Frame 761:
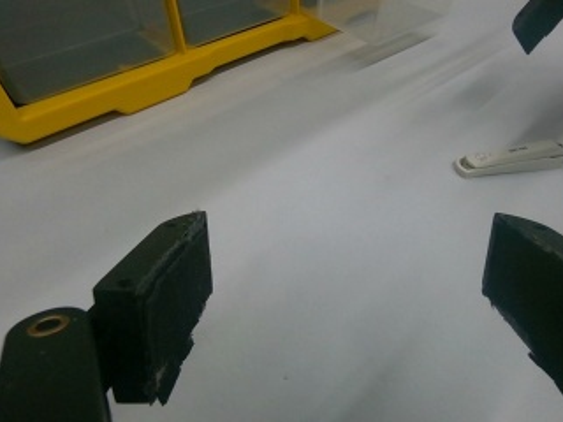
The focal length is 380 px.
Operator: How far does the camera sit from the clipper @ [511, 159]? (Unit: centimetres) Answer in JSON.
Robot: {"value_cm": 22.6}
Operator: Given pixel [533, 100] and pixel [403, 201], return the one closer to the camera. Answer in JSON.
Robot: {"value": "pixel [403, 201]"}
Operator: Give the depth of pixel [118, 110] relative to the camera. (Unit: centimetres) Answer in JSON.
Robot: {"value_cm": 28.7}
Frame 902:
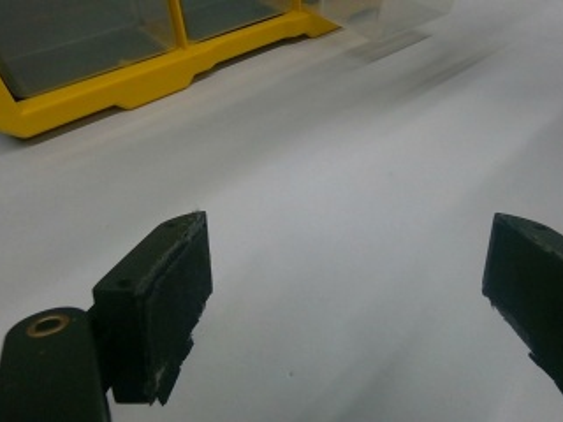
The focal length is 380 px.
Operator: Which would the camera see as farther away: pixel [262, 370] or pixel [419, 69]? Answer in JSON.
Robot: {"value": "pixel [419, 69]"}
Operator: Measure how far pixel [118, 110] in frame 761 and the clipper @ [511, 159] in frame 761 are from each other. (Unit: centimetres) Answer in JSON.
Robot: {"value_cm": 27.2}
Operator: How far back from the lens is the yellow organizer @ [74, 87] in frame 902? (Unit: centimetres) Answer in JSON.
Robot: {"value_cm": 26.6}
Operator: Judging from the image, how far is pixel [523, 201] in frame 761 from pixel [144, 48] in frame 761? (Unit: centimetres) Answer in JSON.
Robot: {"value_cm": 28.1}
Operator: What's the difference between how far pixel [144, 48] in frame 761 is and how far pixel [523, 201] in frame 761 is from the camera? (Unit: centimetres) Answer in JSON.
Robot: {"value_cm": 7.5}
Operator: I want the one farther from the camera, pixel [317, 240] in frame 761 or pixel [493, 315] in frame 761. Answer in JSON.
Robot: {"value": "pixel [317, 240] in frame 761"}
